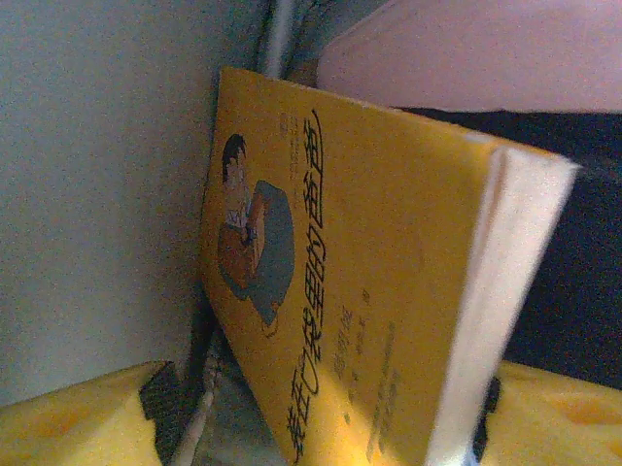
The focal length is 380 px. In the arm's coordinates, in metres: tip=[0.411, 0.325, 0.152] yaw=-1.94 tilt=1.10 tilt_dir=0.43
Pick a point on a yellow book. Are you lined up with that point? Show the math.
Yellow book: at (360, 292)
Where the gripper would land if it went straight down: (373, 370)
Offset right in the image ≈ 0.000 m
Offset up in the image ≈ 0.022 m
Image right, in the arm's axes = (cos(yaw), sin(yaw)) = (cos(-1.94), sin(-1.94)) = (-0.361, -0.933)
Image up, in the arm's axes = (-sin(yaw), cos(yaw)) = (0.933, -0.361)
Move = offset right × image right + offset up × image up = 0.000 × (-0.361, -0.933) + 0.022 × (0.933, -0.361) = (0.021, -0.008) m
Target = tip + move = (0.411, 0.325) + (0.021, -0.008) = (0.432, 0.317) m
Length of the move = √(0.021² + (-0.008)²) = 0.022 m
Lined up (within 0.02 m)? 0.022 ≥ 0.02, so no
